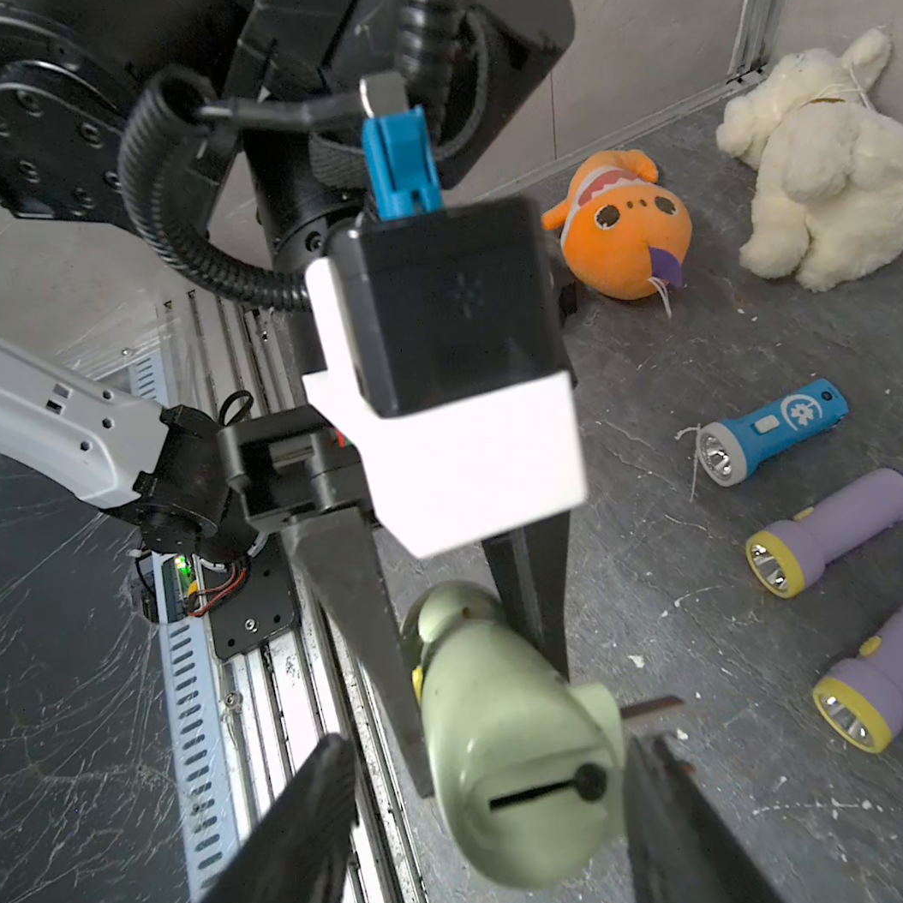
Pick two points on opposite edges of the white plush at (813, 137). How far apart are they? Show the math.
True size ≈ 21.2 cm
Opposite edges: (783, 59), (866, 274)
Size in pixels = √((866 − 783)² + (274 − 59)²) = 230 px
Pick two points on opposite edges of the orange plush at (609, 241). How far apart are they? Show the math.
True size ≈ 11.0 cm
Opposite edges: (571, 268), (676, 196)
Size in pixels = √((676 − 571)² + (268 − 196)²) = 127 px
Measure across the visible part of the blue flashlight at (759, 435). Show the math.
True size ≈ 12.0 cm
Opposite edges: (702, 464), (841, 394)
Size in pixels = √((841 − 702)² + (464 − 394)²) = 156 px
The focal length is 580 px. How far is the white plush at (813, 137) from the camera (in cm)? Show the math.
Depth = focal length × true size ÷ size in pixels = 580 × 21.2 ÷ 230 = 53.5 cm
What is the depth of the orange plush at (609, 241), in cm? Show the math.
Depth = focal length × true size ÷ size in pixels = 580 × 11.0 ÷ 127 = 50.2 cm
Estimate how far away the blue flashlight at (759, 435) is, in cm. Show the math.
Depth = focal length × true size ÷ size in pixels = 580 × 12.0 ÷ 156 = 44.6 cm
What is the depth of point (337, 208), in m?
0.162
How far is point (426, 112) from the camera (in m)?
0.103
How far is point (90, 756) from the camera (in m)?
0.449
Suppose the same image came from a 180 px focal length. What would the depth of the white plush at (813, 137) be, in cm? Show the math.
Depth = focal length × true size ÷ size in pixels = 180 × 21.2 ÷ 230 = 16.6 cm
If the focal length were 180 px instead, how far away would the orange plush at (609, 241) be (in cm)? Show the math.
Depth = focal length × true size ÷ size in pixels = 180 × 11.0 ÷ 127 = 15.6 cm
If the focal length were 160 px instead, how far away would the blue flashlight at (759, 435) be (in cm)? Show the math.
Depth = focal length × true size ÷ size in pixels = 160 × 12.0 ÷ 156 = 12.3 cm
